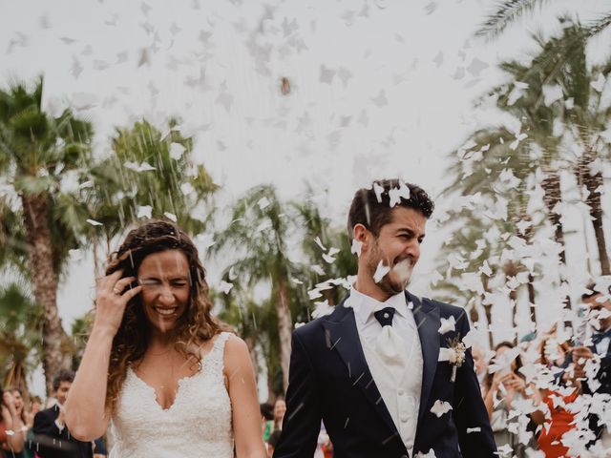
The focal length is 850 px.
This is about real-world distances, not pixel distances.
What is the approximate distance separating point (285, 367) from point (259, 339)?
9010 millimetres

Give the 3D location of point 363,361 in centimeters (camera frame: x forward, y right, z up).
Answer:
(340, 23, -53)

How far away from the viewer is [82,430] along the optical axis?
11.6 ft

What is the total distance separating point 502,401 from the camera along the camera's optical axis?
7613 mm

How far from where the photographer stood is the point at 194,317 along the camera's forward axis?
377 cm

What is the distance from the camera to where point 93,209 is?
65.0 feet

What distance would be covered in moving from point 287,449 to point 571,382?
332 cm

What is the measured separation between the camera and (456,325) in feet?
11.7

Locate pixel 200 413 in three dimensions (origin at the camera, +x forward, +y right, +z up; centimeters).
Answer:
(369, -46, -80)

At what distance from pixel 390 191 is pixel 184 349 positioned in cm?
116

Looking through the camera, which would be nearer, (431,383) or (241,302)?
(431,383)

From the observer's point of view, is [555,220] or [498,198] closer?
[498,198]

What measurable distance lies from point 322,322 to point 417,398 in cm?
53

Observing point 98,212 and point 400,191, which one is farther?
point 98,212

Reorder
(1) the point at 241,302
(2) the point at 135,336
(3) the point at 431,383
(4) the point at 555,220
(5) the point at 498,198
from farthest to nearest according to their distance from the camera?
(1) the point at 241,302 → (4) the point at 555,220 → (5) the point at 498,198 → (2) the point at 135,336 → (3) the point at 431,383

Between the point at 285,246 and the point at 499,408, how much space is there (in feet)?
62.1

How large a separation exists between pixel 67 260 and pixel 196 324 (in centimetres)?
1853

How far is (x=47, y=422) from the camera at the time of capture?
8586mm

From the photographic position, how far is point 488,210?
5.28m

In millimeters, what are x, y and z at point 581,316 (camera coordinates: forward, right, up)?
(5715, 1850, -585)

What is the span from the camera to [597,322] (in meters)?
5.71

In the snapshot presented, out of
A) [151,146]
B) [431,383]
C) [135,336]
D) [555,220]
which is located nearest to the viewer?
[431,383]

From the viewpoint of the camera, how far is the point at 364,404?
336cm
